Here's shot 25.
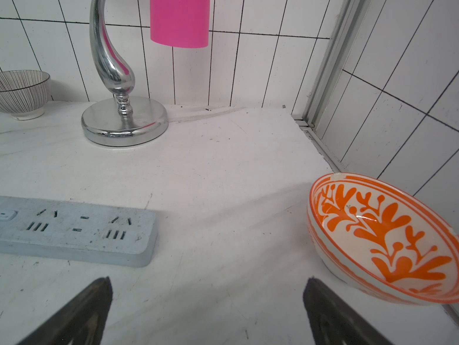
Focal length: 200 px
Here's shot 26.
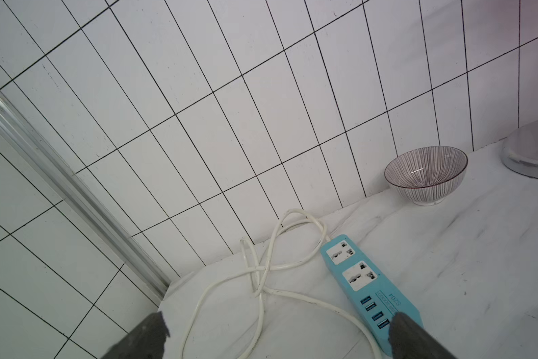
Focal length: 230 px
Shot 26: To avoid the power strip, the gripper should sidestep left.
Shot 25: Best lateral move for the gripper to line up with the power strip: left.
